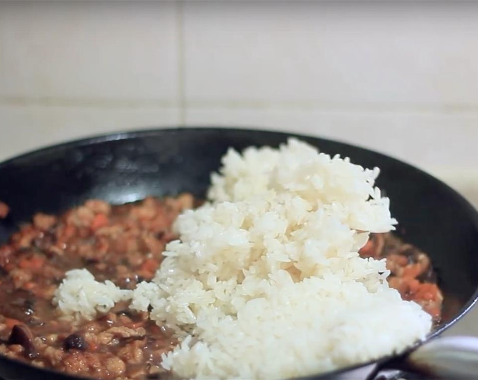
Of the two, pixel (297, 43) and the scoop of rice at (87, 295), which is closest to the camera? The scoop of rice at (87, 295)
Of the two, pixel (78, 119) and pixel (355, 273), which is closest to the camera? Pixel (355, 273)
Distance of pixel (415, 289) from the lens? 62.3 centimeters
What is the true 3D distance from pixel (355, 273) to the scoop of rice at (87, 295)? 15.5 centimeters
